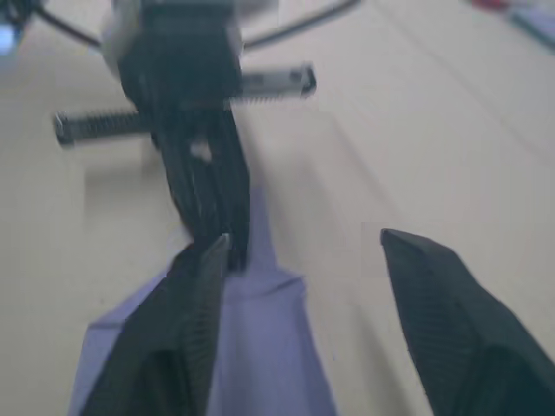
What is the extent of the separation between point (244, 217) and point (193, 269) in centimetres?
6.8

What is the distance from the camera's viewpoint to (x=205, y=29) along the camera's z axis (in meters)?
0.121

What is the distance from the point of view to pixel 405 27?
0.373 meters

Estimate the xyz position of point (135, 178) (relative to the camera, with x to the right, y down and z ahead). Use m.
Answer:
(-0.067, -0.013, 0.161)

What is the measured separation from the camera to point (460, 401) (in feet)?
0.209

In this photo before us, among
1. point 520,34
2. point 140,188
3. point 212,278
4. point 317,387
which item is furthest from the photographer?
point 520,34

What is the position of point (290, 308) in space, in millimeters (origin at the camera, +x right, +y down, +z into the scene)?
(5, 40, 132)

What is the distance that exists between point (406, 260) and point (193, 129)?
10.2cm

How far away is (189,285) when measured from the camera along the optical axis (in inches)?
2.73

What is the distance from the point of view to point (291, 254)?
150 millimetres

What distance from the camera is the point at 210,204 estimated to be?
0.447 ft

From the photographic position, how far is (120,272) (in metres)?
0.132

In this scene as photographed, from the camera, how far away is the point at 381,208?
0.590 feet

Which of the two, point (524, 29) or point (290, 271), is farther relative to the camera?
point (524, 29)

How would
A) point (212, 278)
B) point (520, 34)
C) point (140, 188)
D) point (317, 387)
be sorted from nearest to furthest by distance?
point (212, 278) → point (317, 387) → point (140, 188) → point (520, 34)

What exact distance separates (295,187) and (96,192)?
0.095m

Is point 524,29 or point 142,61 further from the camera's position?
point 524,29

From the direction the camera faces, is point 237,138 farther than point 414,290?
Yes

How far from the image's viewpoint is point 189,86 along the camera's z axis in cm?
12.9

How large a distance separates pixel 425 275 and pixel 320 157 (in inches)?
5.31

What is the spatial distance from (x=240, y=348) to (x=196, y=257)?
0.057 m

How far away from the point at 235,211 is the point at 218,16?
7.3 centimetres

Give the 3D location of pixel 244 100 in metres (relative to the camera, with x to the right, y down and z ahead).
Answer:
(-0.014, -0.045, 0.146)
